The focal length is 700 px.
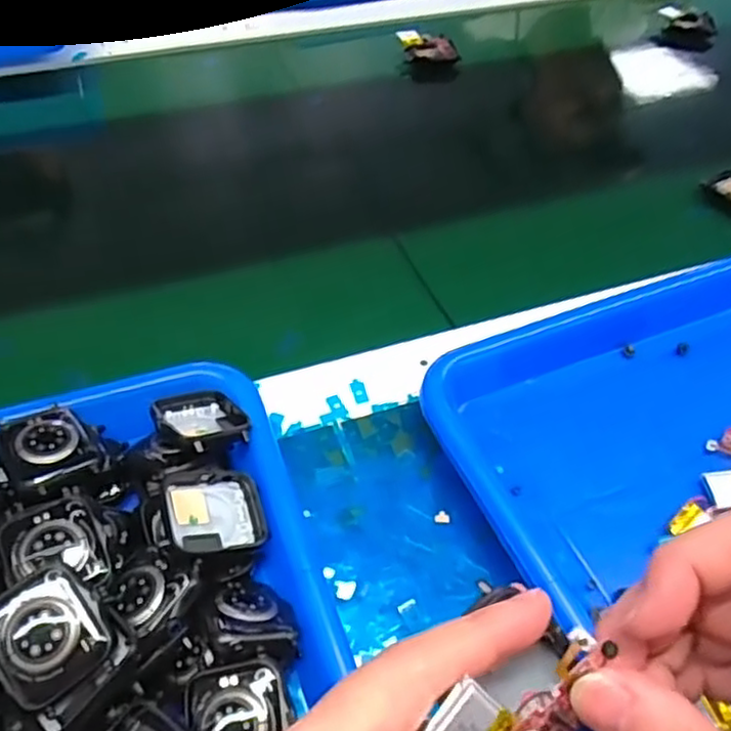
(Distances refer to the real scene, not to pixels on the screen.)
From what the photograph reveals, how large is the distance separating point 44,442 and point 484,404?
0.21 m

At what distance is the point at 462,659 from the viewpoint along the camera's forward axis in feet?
0.57

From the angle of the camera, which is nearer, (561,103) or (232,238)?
(561,103)

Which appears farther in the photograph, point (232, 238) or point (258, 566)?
point (232, 238)

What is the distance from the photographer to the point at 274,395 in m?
0.38

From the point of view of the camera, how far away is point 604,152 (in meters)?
1.22

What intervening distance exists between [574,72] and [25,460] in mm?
1121

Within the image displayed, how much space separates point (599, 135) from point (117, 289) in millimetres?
1393

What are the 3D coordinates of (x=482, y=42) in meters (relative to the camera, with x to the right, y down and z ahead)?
(0.215, -0.594, 1.281)

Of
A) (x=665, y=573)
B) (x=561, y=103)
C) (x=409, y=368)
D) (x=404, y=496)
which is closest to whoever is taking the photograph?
(x=665, y=573)

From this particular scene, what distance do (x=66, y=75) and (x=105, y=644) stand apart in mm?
541

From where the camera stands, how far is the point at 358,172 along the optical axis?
196.9 centimetres

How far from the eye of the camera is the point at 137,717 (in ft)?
0.80

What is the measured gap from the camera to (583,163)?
1.26 meters

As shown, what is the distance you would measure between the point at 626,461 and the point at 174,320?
188.2 cm

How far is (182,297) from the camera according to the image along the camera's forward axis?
2071 mm

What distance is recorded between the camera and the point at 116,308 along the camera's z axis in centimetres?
203.6

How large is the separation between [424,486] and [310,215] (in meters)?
1.75

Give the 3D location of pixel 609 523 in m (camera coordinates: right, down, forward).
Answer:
(0.115, 0.074, 0.327)

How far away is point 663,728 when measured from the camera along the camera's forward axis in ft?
0.58

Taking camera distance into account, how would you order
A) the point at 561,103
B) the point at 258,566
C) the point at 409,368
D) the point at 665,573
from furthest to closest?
the point at 561,103 > the point at 409,368 > the point at 258,566 > the point at 665,573

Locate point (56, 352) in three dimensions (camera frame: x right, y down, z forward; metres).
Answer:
(-0.914, -0.038, 2.062)

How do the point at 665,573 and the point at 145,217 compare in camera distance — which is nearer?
the point at 665,573
